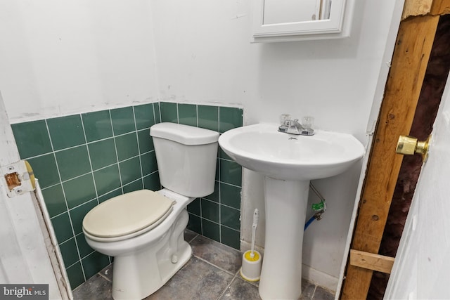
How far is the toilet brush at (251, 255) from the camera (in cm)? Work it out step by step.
Edge pixels: (257, 208), (249, 281)
Actual size parallel to the image plane ≈ 40.3 cm
Size in pixels = sqrt((257 - 249)^2 + (281 - 208)^2) = 73 px
Focal length ≈ 240 px
Depth = focal length * actual size / size in pixels = 240 * 40.3 / 73 = 132.5 cm
